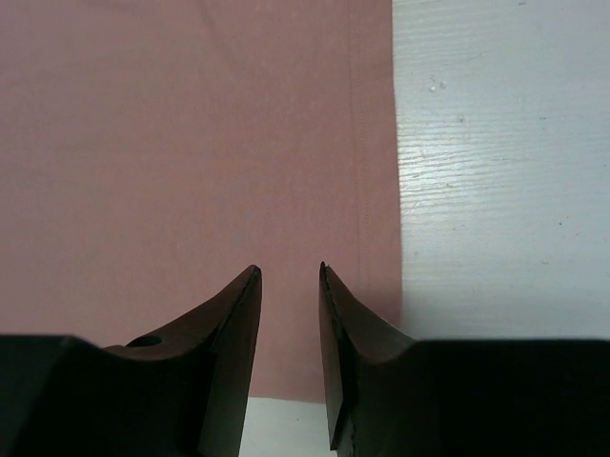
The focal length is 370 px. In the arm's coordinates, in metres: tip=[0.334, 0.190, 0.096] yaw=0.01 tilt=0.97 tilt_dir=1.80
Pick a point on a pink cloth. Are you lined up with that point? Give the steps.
Pink cloth: pixel (189, 142)
Going straight down, the gripper lands at: (334, 268)
Offset right in the picture ≈ -0.102 m
Offset up in the picture ≈ 0.084 m
Picture right, in the arm's axes = (cos(yaw), sin(yaw)) = (cos(0.01), sin(0.01)) = (1.000, 0.010)
Picture up, in the arm's axes = (-sin(yaw), cos(yaw)) = (-0.010, 1.000)
Move = offset right × picture right + offset up × picture up = -0.102 × (1.000, 0.010) + 0.084 × (-0.010, 1.000) = (-0.103, 0.083) m
Target = tip + move = (0.334, 0.190) + (-0.103, 0.083) = (0.231, 0.273) m
Distance to move = √((-0.103)² + 0.083²) = 0.132 m
Lined up (within 0.02 m)? 0.132 ≥ 0.02, so no
